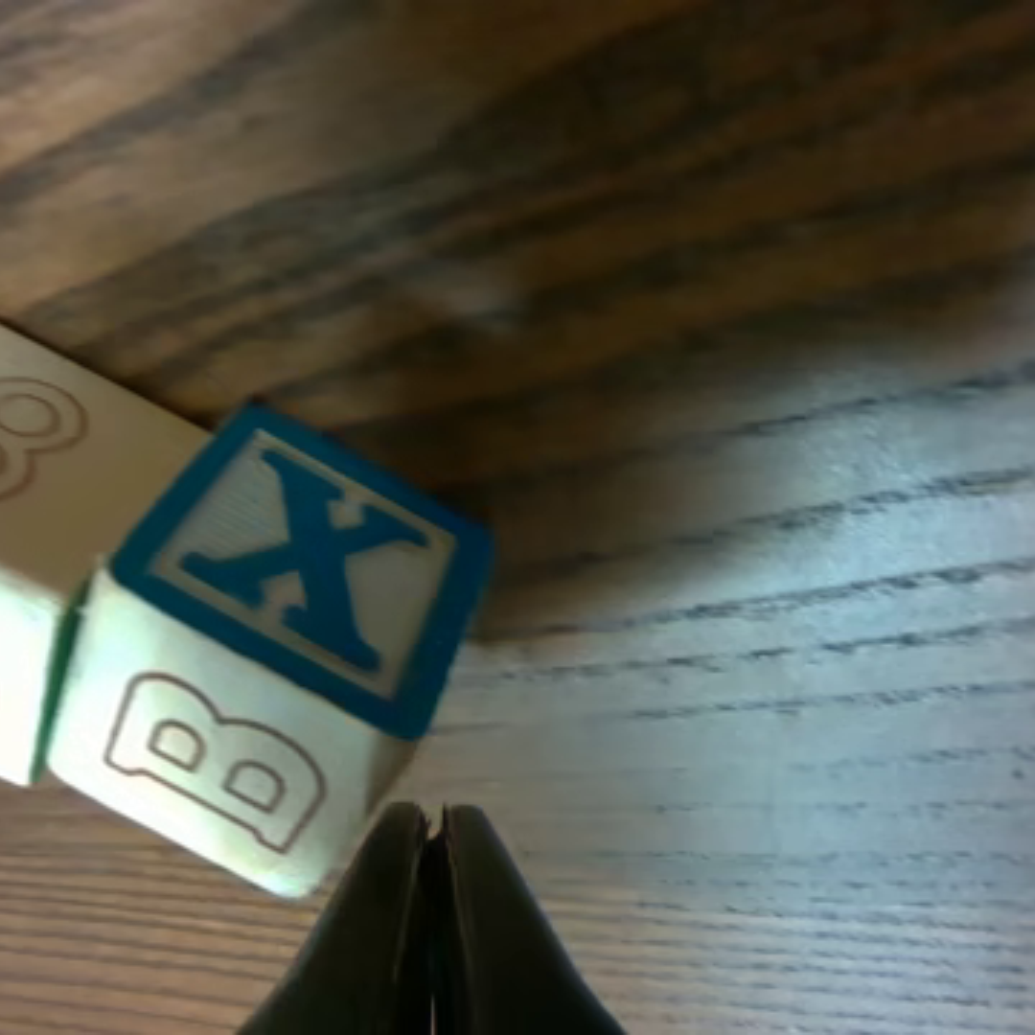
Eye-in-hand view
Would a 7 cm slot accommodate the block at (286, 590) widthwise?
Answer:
yes
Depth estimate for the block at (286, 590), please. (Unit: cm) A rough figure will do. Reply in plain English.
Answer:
Depth: 8 cm.
